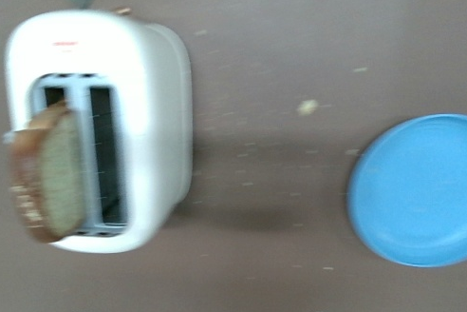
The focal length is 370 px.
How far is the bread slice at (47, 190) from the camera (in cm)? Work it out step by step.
True size ≈ 10.6 cm
Endpoints: (41, 112), (51, 242)
Apparent size = √((51 - 41)² + (242 - 112)²) = 130 px
Distance from the camera = focal length · true size / apparent size = 370 · 10.6 / 130 = 30.2 cm
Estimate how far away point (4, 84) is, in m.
0.481
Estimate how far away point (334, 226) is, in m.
0.498
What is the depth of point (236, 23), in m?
0.434
